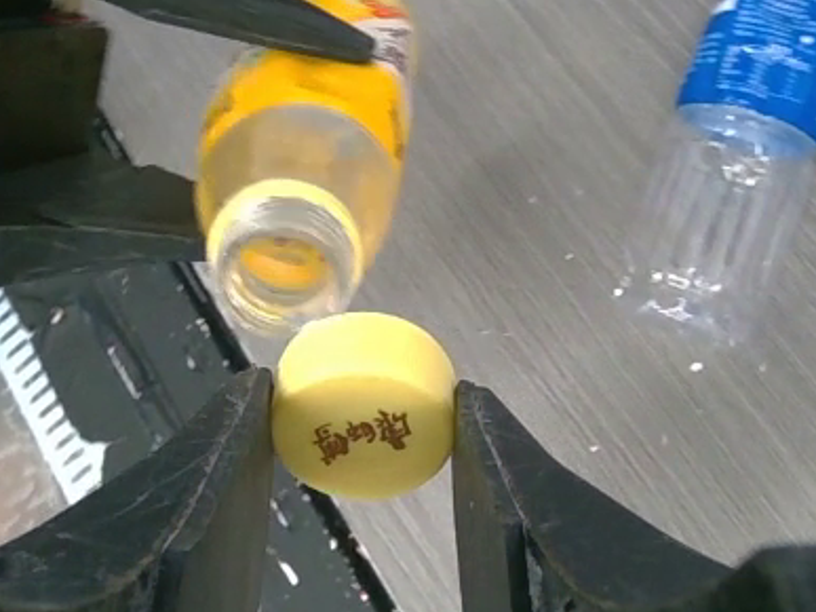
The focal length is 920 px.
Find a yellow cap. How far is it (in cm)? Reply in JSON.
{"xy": [365, 376], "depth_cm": 13.2}
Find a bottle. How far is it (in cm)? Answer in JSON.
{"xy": [768, 74], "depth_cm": 38.2}
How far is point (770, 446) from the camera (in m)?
0.42
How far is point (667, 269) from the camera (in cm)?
38.6
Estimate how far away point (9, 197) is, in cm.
23.4
